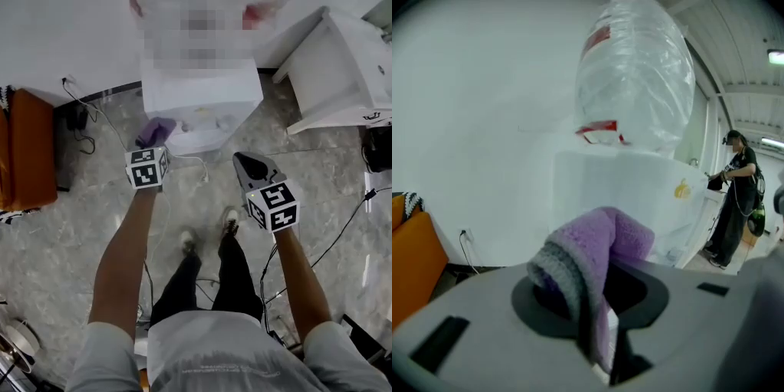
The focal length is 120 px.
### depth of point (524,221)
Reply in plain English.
Looks like 580 mm.

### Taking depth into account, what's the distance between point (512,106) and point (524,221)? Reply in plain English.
578 mm or so.

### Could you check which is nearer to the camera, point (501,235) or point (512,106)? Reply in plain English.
Should be point (512,106).

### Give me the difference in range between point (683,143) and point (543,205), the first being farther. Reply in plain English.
Roughly 531 mm.

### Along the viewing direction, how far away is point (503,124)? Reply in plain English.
Somewhere near 402 mm.

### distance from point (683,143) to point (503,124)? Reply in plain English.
I'd say 1774 mm.

